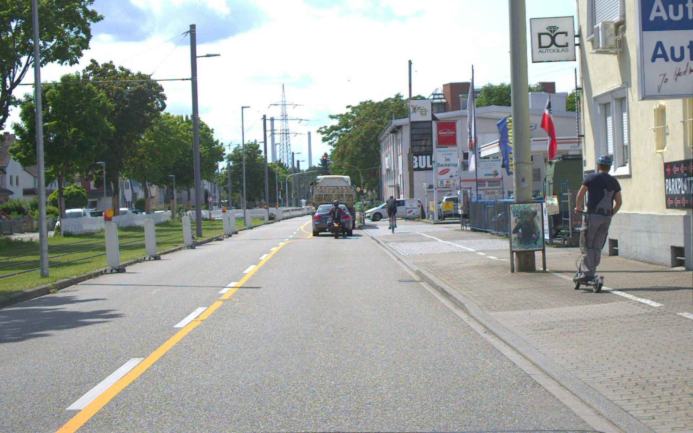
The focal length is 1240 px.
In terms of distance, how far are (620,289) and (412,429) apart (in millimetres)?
10396

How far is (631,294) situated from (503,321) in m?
2.94

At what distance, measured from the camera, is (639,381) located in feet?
32.7

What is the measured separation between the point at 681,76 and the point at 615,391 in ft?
31.4

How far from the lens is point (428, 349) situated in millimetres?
12578

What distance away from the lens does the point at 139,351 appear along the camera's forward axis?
12.4 metres

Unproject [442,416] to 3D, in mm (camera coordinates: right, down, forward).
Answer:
(673, 1386, 8444)

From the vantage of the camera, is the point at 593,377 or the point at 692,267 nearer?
the point at 593,377

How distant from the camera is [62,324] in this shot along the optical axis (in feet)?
52.8

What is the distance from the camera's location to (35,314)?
18212 mm

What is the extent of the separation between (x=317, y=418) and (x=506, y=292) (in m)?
10.6

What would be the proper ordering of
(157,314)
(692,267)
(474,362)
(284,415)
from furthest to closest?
(692,267) → (157,314) → (474,362) → (284,415)

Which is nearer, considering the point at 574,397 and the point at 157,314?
the point at 574,397

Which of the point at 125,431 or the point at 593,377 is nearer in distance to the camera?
the point at 125,431

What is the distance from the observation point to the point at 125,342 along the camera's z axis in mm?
13332

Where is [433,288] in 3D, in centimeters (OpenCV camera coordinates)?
(156, 133, 2157)

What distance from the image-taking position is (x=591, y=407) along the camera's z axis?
8.97 m

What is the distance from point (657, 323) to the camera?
44.9 feet

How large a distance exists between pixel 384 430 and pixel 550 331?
626cm

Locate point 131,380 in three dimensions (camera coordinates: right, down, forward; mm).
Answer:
(-1763, 1393, 10264)

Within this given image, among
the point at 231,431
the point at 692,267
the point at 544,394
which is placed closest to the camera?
the point at 231,431

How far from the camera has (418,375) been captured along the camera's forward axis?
1059cm

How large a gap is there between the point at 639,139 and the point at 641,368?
46.5 ft
